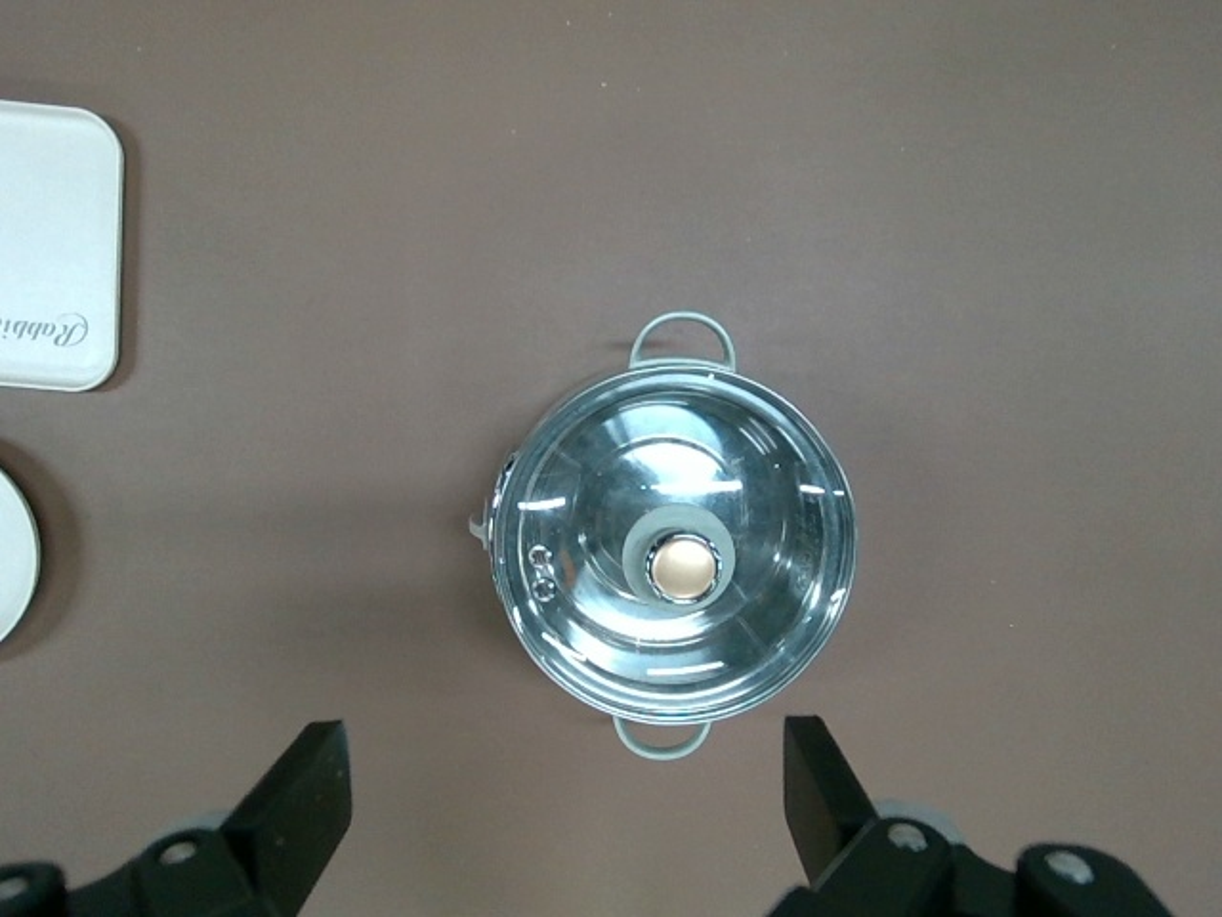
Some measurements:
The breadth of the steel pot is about ten inches.
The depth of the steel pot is seventeen inches.
